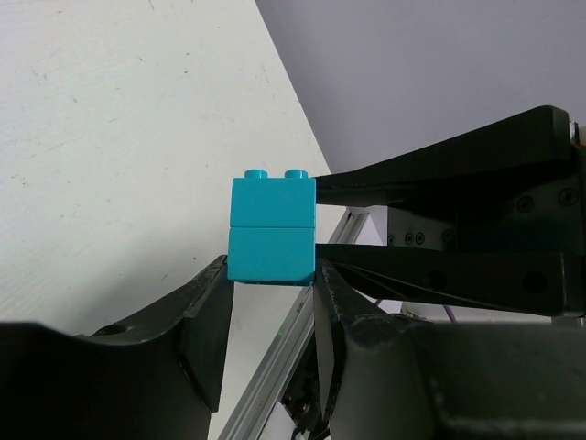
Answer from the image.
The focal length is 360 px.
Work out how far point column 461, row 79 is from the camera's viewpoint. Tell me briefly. The camera is separated from point column 461, row 79 by 498 millimetres.
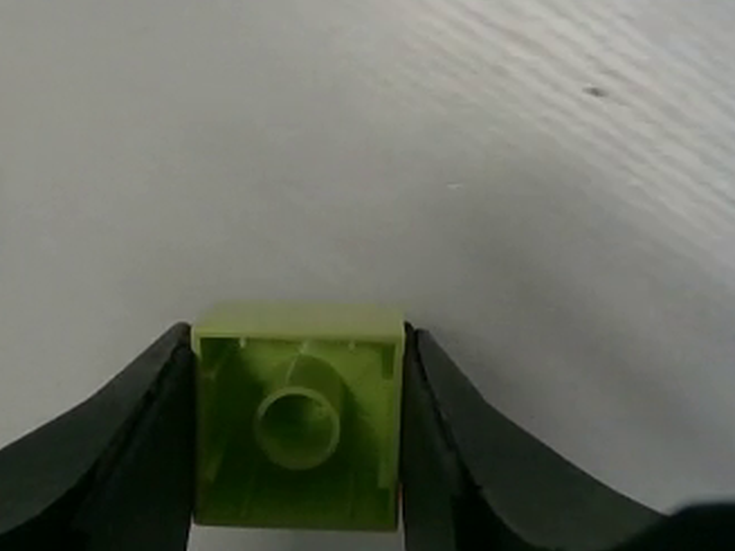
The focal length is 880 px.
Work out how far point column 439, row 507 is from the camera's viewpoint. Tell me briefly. The camera is separated from point column 439, row 507 by 88 millimetres.
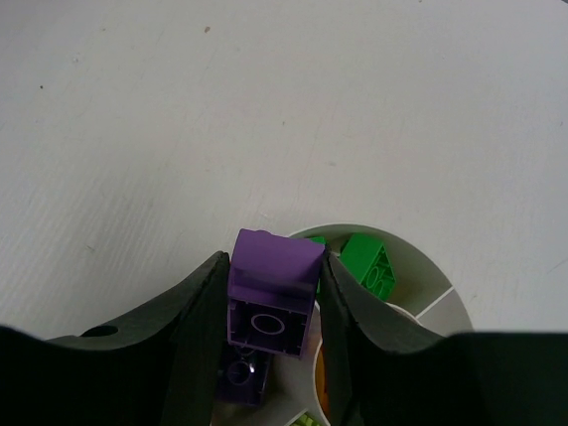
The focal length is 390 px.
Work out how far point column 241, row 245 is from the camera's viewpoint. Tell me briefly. The camera is separated from point column 241, row 245 by 137 millimetres.
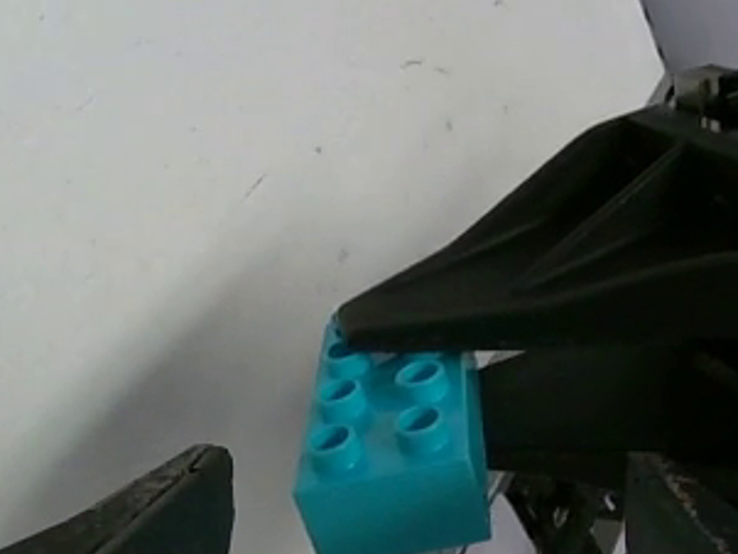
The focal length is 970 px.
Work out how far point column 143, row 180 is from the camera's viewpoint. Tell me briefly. The camera is separated from point column 143, row 180 by 348 millimetres.
